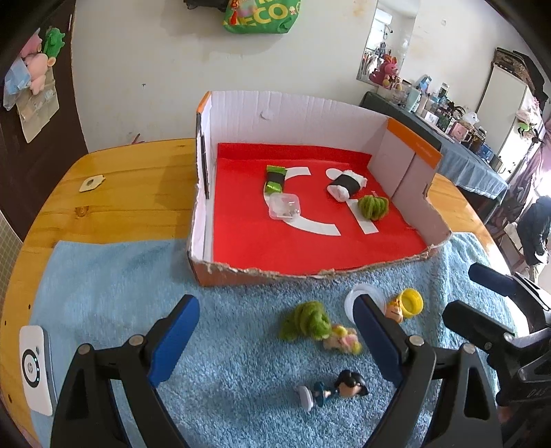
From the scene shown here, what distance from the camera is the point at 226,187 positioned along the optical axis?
0.834 ft

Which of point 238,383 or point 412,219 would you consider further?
point 412,219

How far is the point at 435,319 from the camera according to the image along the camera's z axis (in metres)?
0.17

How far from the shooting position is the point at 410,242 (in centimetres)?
22.8

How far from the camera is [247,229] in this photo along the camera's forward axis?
21.6 cm

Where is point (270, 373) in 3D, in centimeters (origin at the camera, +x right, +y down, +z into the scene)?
(-0.4, 10.1, 13.6)

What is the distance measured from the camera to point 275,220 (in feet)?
0.75

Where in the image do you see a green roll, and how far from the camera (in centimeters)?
(275, 177), 26.2 centimeters

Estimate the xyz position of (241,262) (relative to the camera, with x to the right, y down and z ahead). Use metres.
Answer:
(-0.031, 0.021, 0.187)

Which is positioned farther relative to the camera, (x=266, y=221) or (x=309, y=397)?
(x=266, y=221)

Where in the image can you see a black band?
[345, 184]

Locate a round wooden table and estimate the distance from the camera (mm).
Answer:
(121, 179), 256 mm

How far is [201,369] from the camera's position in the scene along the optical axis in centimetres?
12.9

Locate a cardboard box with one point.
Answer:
[203,224]

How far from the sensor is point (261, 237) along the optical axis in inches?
8.30

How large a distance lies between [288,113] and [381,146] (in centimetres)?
16.9

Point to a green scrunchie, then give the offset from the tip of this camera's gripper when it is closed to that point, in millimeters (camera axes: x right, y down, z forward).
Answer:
[373, 206], offset (118, -74, 106)

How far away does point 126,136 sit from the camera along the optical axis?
3.184 feet

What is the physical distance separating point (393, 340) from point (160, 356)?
91mm

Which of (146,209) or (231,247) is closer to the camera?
(231,247)

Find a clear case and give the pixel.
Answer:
(283, 206)

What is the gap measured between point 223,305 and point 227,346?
34mm

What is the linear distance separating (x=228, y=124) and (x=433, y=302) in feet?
1.12
